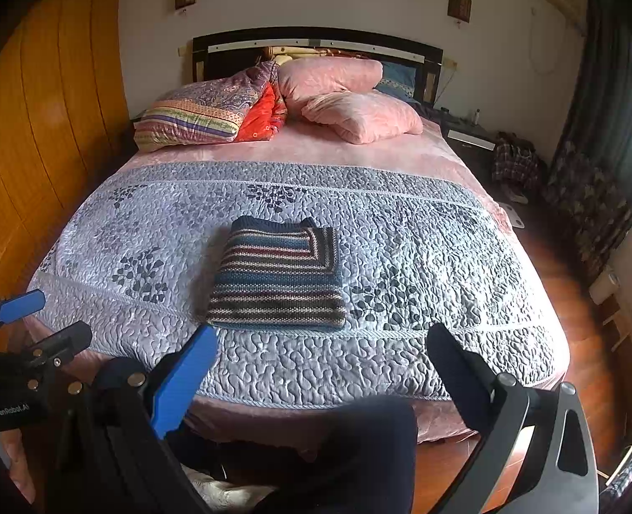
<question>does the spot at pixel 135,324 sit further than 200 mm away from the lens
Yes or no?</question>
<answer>yes</answer>
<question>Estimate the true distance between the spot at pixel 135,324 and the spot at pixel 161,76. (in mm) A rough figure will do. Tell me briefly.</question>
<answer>approx 2102 mm</answer>
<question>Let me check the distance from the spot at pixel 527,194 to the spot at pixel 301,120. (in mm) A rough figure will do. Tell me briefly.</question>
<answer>Looks like 1984 mm.</answer>
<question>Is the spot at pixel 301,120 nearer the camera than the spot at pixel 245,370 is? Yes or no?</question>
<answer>no</answer>
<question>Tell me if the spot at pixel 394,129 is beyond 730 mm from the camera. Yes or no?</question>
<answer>yes</answer>
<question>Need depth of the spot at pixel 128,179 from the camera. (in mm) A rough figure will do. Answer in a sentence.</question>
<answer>I'd estimate 798 mm.</answer>
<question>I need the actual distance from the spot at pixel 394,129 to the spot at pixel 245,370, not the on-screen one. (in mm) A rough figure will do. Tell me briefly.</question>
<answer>approx 1085 mm</answer>
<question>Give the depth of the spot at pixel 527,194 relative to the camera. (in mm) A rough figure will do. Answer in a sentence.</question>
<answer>That's 1626 mm.</answer>
